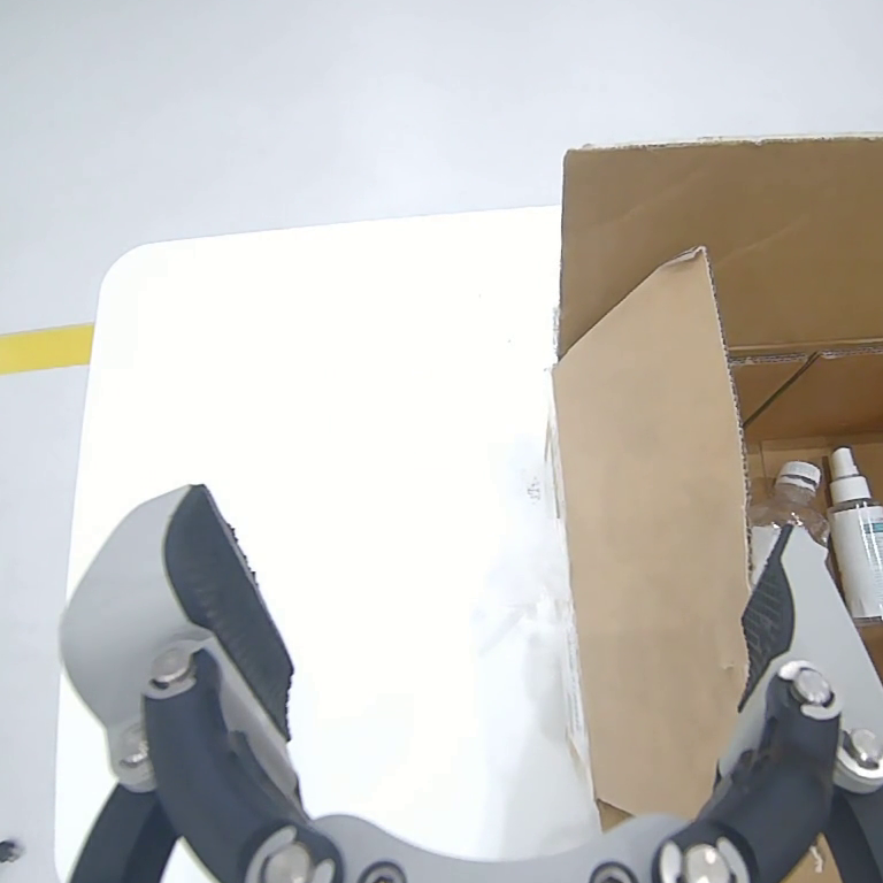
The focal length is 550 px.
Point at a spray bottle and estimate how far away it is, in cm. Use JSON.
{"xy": [862, 547], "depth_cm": 41.4}
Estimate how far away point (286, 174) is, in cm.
125.8
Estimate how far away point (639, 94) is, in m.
1.308
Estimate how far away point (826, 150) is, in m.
0.213
